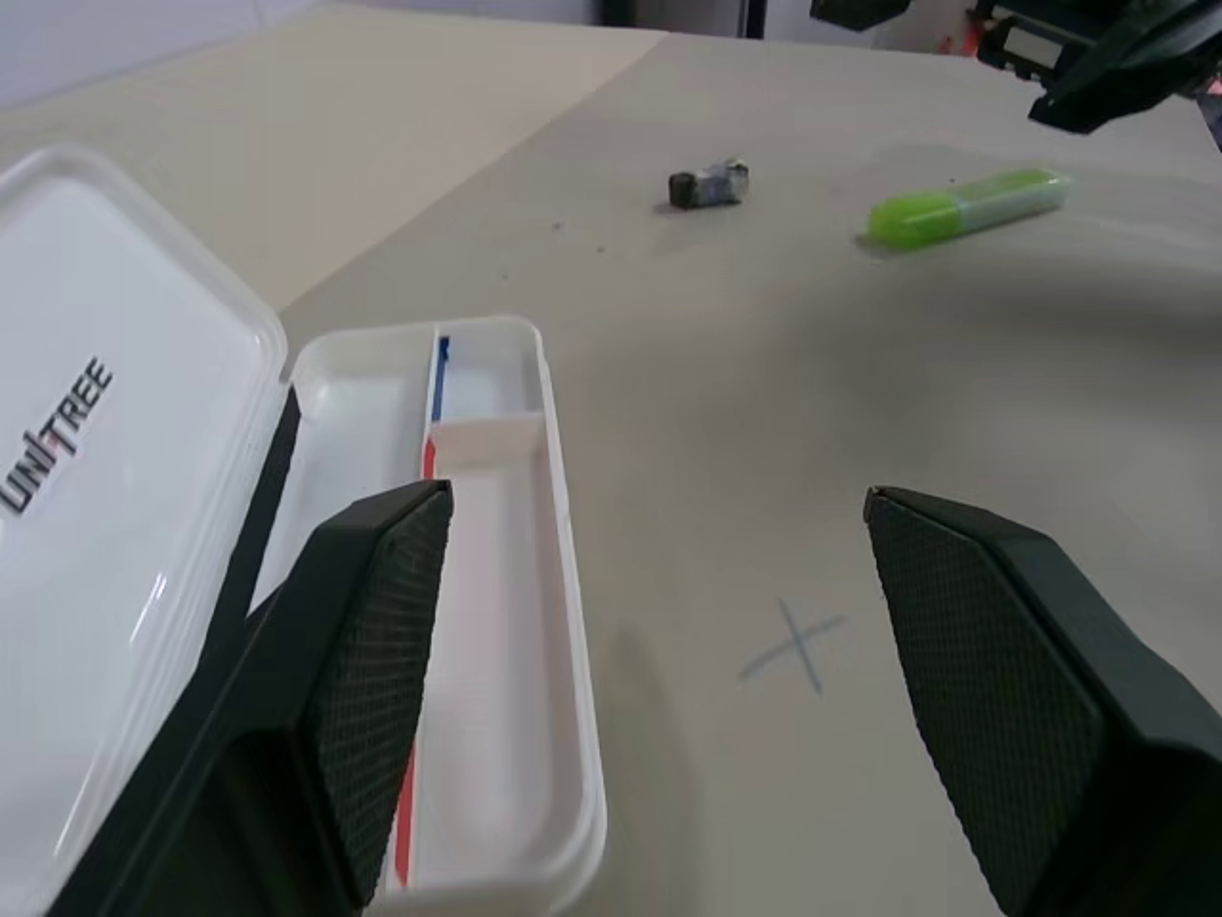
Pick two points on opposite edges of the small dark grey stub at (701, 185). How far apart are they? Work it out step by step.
Actual span ~ 3.9 cm
Edges: (669, 190), (747, 180)
Apparent span = sqrt((747 - 669)**2 + (190 - 180)**2) = 79 px
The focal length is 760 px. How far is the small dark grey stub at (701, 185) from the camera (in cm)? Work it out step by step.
Depth = focal length * actual span / apparent span = 760 * 3.9 / 79 = 37.5 cm
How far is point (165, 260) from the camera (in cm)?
20.6
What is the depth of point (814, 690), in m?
0.17
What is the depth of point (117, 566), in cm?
15.9
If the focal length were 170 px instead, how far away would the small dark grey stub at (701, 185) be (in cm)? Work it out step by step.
Depth = focal length * actual span / apparent span = 170 * 3.9 / 79 = 8.4 cm
